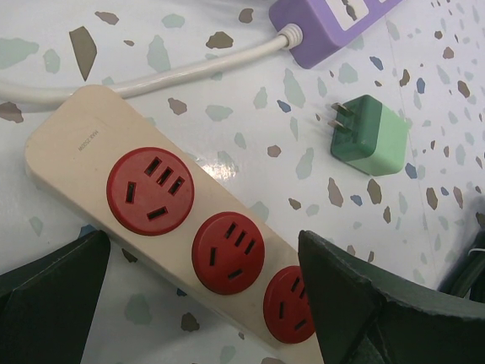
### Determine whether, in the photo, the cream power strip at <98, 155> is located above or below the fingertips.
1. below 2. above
2

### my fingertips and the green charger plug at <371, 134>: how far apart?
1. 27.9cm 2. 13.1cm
2

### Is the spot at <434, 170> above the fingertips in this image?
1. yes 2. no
1

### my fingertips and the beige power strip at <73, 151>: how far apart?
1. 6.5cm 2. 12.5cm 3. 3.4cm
1

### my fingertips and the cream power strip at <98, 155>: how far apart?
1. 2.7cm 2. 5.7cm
2

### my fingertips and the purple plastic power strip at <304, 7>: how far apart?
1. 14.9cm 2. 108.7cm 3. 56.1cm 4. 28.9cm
1

